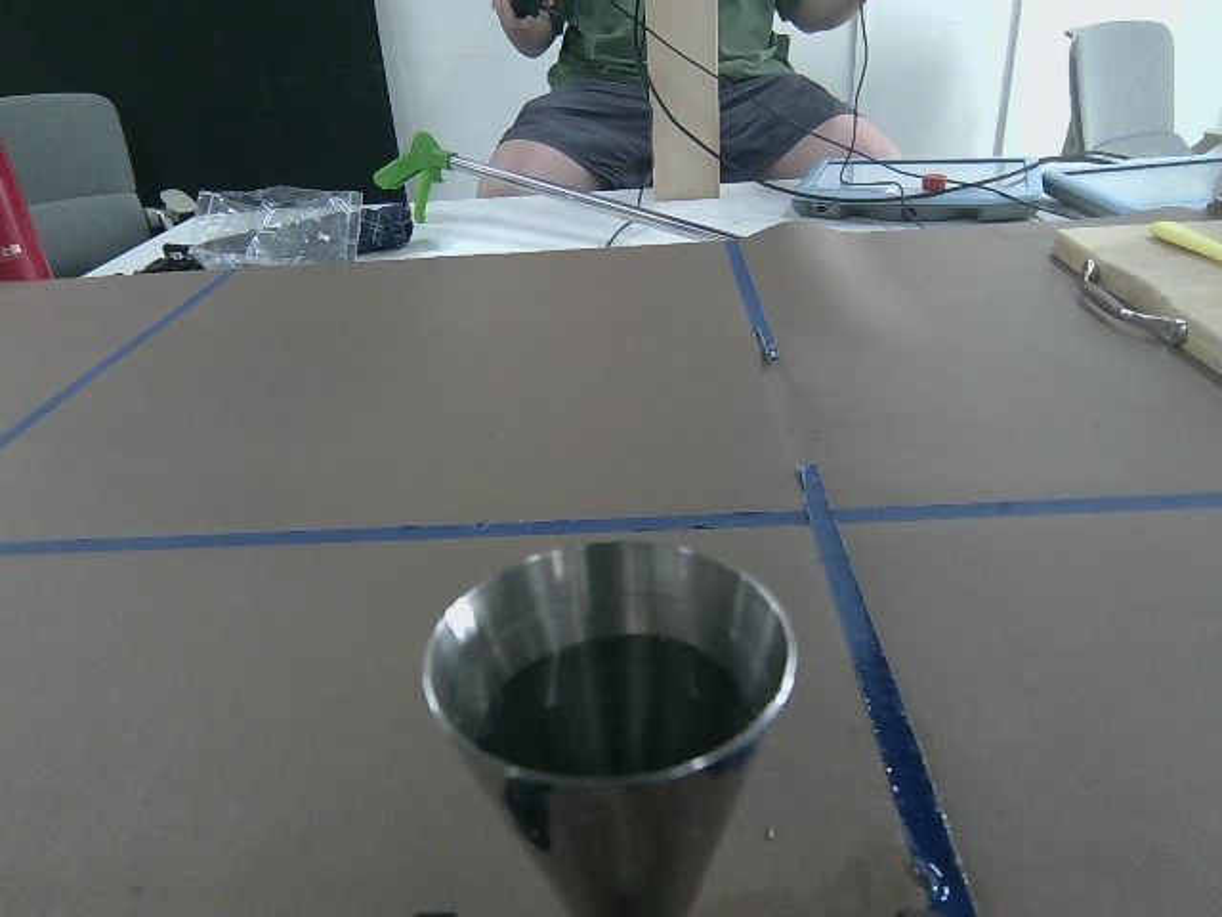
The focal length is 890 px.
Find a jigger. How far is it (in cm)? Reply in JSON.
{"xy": [608, 682], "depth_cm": 13.8}
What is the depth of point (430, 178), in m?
1.219
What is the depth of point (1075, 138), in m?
1.890
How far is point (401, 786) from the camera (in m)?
0.246
